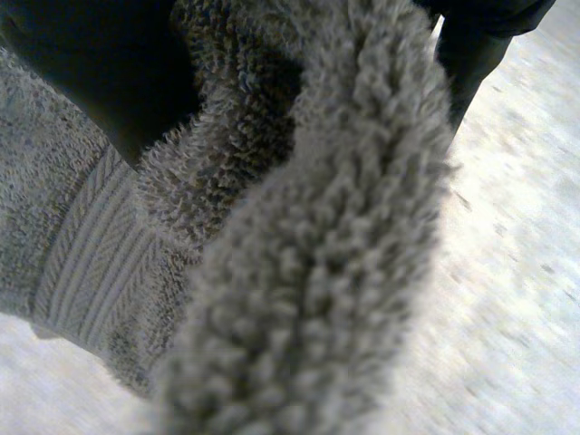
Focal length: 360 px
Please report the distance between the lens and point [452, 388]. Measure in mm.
489
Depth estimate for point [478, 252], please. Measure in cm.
58.1
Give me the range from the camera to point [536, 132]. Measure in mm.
712
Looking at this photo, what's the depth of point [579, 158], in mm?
704
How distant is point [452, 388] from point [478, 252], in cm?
21.8
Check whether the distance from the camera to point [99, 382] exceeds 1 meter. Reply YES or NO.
NO
